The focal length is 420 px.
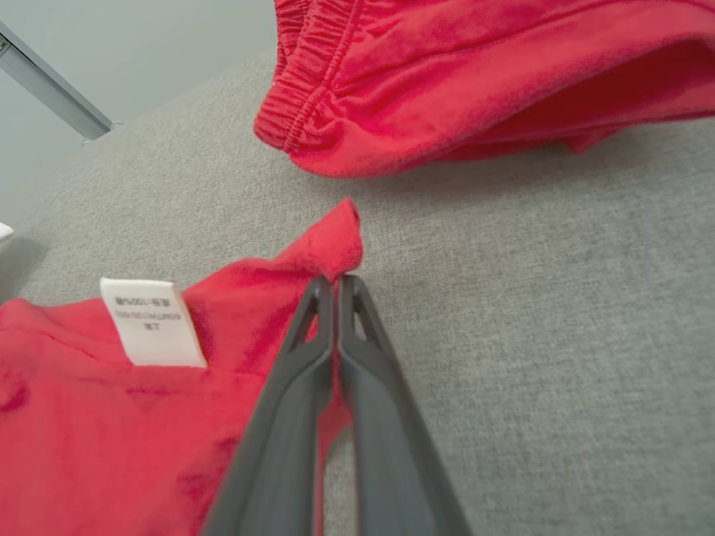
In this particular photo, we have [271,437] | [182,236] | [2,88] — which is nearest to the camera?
[271,437]

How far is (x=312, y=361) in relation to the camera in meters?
0.077

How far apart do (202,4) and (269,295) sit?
20.78 inches

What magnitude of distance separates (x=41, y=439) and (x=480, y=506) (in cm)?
16.3

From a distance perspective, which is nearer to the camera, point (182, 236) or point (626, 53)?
point (626, 53)

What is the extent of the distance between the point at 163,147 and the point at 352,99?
0.563ft

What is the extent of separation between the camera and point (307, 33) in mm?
143

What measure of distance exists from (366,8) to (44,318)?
194mm

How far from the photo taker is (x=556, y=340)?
4.23 inches

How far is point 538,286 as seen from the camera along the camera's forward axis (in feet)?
0.378

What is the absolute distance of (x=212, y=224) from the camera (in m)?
0.186

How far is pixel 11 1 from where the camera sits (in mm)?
474

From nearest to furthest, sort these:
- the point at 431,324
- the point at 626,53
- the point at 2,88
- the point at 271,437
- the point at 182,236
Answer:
the point at 271,437 → the point at 626,53 → the point at 431,324 → the point at 182,236 → the point at 2,88

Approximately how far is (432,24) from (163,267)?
149 millimetres

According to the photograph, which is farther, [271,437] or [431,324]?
[431,324]

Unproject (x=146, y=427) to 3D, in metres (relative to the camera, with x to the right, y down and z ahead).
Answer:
(-0.073, 0.056, 0.141)

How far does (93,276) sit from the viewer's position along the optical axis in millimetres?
215

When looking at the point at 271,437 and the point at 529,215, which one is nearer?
the point at 271,437

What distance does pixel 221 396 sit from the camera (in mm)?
135

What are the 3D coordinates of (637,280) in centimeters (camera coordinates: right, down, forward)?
(6.8, 0.3, 10.7)

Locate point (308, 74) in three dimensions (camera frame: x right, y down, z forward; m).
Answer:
(-0.017, -0.068, 0.143)

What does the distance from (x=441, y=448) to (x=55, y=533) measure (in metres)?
0.136

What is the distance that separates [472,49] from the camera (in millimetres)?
115
